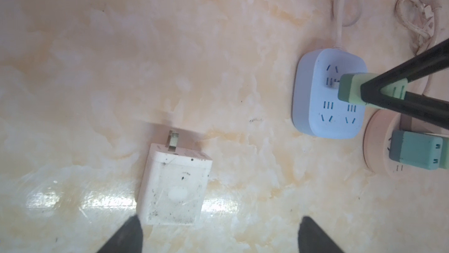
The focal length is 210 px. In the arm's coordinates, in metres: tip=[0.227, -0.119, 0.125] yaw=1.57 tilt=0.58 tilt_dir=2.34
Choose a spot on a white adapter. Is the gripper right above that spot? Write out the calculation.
White adapter: at (174, 184)
Spot straight below the gripper: (169, 167)
Gap right in the picture ≈ 0.003 m
Gap up in the picture ≈ -0.015 m
Picture right, in the arm's axes = (cos(yaw), sin(yaw)) = (cos(1.57), sin(1.57)) = (0.001, 1.000)
Picture up, in the arm's axes = (-sin(yaw), cos(yaw)) = (-1.000, 0.001)
Move = gap right · picture right + gap up · picture up = 0.003 · (0.001, 1.000) + (-0.015) · (-1.000, 0.001) = (0.015, 0.003) m
Target = tip + move = (0.227, -0.119) + (0.015, 0.003) = (0.242, -0.116) m
Distance to move = √(0.015² + 0.003²) = 0.015 m
Lined up (within 0.02 m)? 0.015 < 0.02, so yes
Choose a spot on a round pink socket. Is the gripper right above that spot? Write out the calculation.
Round pink socket: at (378, 132)
Spot straight below the gripper: (169, 167)
Gap right in the picture ≈ 0.306 m
Gap up in the picture ≈ 0.000 m
Picture right, in the arm's axes = (cos(yaw), sin(yaw)) = (cos(1.57), sin(1.57)) = (0.001, 1.000)
Picture up, in the arm's axes = (-sin(yaw), cos(yaw)) = (-1.000, 0.001)
Move = gap right · picture right + gap up · picture up = 0.306 · (0.001, 1.000) + 0.000 · (-1.000, 0.001) = (0.000, 0.306) m
Target = tip + move = (0.227, -0.119) + (0.000, 0.306) = (0.227, 0.187) m
Distance to move = √(0.000² + 0.306²) = 0.306 m
Lined up (within 0.02 m)? 0.306 ≥ 0.02, so no
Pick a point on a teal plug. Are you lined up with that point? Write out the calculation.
Teal plug: at (415, 153)
Spot straight below the gripper: (169, 167)
Gap right in the picture ≈ 0.317 m
Gap up in the picture ≈ -0.021 m (measured in the arm's xy plane; from this camera angle, the point appears above the landing spot)
Picture right, in the arm's axes = (cos(yaw), sin(yaw)) = (cos(1.57), sin(1.57)) = (0.001, 1.000)
Picture up, in the arm's axes = (-sin(yaw), cos(yaw)) = (-1.000, 0.001)
Move = gap right · picture right + gap up · picture up = 0.317 · (0.001, 1.000) + (-0.021) · (-1.000, 0.001) = (0.021, 0.317) m
Target = tip + move = (0.227, -0.119) + (0.021, 0.317) = (0.248, 0.198) m
Distance to move = √(0.021² + 0.317²) = 0.318 m
Lined up (within 0.02 m)? 0.318 ≥ 0.02, so no
